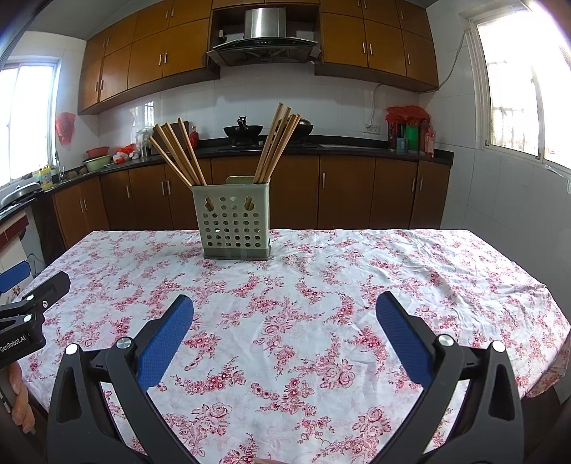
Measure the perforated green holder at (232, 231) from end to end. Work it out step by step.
Actual span ~ 15.8 cm
Opposite edges: (230, 176), (232, 259)
Span in pixels = sqrt((232 - 230)**2 + (259 - 176)**2) = 83 px
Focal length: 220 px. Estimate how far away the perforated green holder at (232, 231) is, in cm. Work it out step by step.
Distance = focal length * actual span / span in pixels = 220 * 15.8 / 83 = 41.9 cm
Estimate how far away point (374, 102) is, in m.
1.769
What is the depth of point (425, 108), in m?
1.642
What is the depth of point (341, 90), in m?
1.733
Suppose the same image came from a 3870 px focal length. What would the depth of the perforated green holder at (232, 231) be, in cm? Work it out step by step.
Distance = focal length * actual span / span in pixels = 3870 * 15.8 / 83 = 736.7 cm
